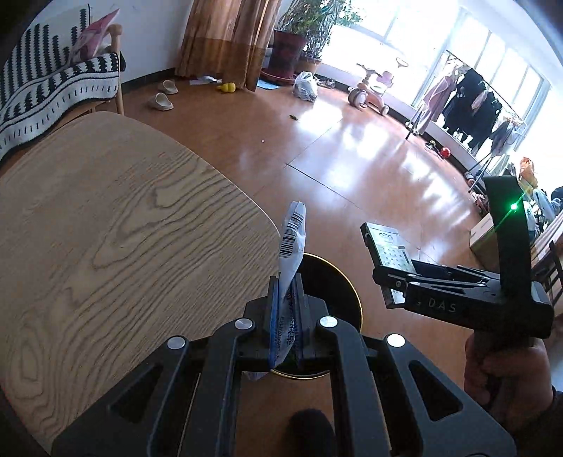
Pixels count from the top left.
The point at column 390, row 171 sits 1.347 m from the camera.
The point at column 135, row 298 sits 0.135 m from the camera.
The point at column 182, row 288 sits 0.154 m from the camera.
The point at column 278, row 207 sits 0.843 m from the camera.
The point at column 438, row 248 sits 1.012 m from the camera.
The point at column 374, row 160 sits 1.361 m from the camera.
